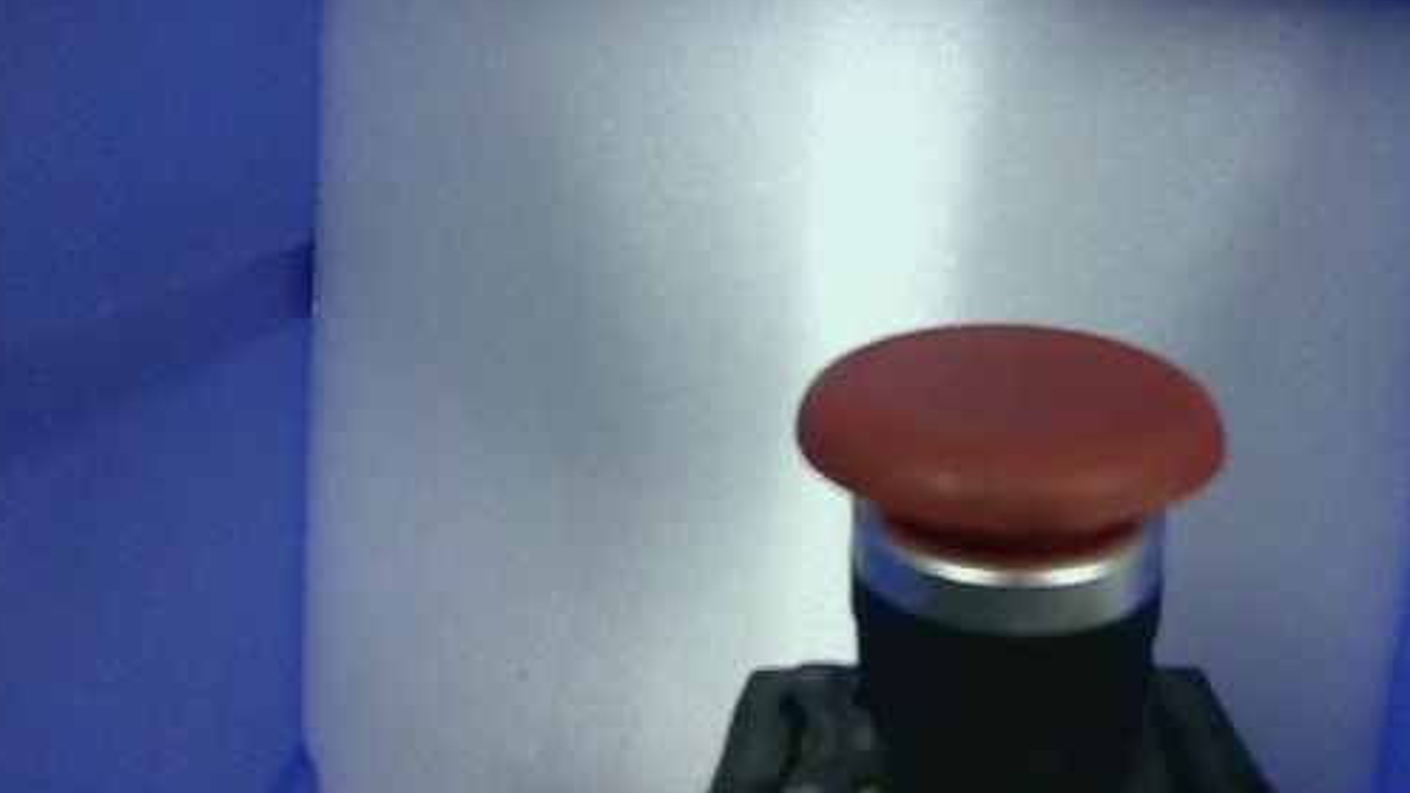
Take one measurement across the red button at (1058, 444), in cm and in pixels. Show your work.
Physical size ≈ 4.1 cm
Edges: (800, 444), (1223, 444)
Size in pixels = 1223 - 800 = 423 px
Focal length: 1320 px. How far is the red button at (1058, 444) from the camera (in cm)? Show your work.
Depth = focal length * physical size / size in pixels = 1320 * 4.1 / 423 = 12.8 cm
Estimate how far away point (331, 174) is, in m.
0.201
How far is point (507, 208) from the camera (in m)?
0.203
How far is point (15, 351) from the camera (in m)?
0.133
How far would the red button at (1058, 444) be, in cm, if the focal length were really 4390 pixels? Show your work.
Depth = focal length * physical size / size in pixels = 4390 * 4.1 / 423 = 42.6 cm
